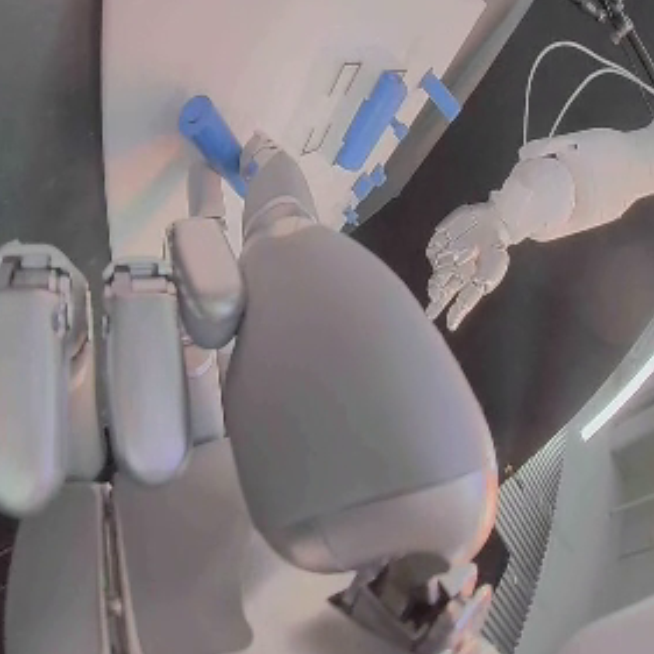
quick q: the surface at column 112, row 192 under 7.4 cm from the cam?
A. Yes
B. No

B

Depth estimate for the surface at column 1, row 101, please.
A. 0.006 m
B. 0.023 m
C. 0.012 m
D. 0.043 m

D

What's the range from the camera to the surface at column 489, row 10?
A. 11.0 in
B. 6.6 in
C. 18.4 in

A

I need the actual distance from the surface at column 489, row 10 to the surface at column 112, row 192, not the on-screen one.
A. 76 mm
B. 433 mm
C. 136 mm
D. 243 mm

B

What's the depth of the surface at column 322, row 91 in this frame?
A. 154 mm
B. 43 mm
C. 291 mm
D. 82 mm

A

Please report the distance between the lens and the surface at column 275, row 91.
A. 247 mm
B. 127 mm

B

